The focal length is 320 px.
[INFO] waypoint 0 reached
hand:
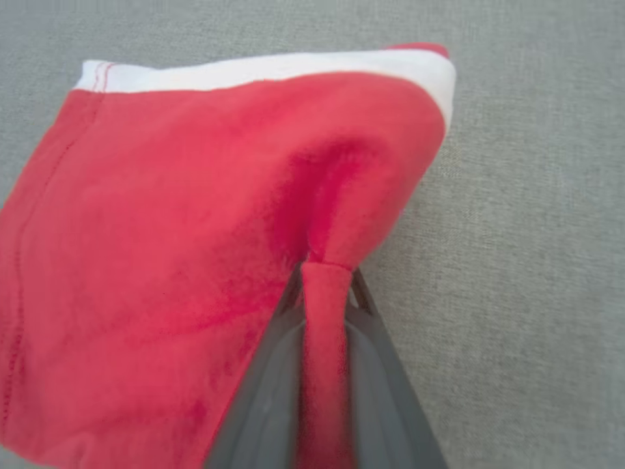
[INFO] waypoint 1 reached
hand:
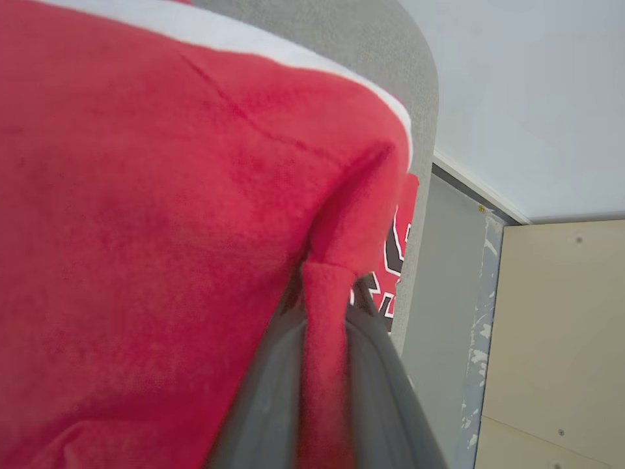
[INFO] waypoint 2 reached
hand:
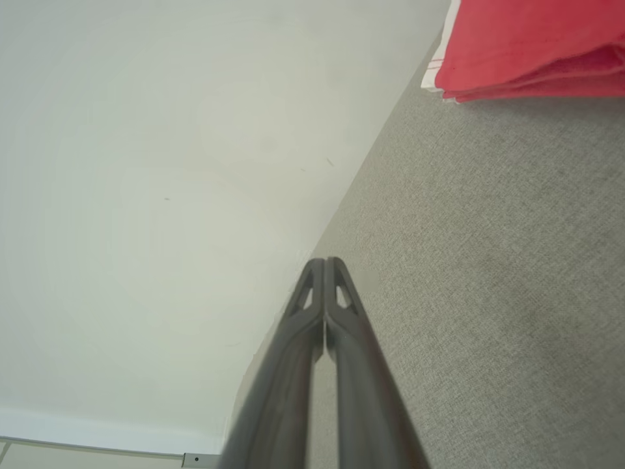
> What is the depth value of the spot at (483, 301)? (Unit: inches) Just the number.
6.9
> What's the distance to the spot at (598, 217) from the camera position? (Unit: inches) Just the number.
5.2
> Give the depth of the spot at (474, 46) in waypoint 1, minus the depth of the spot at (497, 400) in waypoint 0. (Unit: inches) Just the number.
12.5
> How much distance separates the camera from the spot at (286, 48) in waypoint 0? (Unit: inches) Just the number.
7.2
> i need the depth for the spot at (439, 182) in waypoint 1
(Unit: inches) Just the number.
30.6
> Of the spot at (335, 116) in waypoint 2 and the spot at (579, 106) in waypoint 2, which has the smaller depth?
spot at (579, 106) in waypoint 2
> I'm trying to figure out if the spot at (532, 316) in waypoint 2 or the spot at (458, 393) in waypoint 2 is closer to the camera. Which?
spot at (532, 316) in waypoint 2
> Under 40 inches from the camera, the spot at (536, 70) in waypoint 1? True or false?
true
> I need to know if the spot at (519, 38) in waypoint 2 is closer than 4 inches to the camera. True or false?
false
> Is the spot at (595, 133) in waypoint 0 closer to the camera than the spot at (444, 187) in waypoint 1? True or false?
true
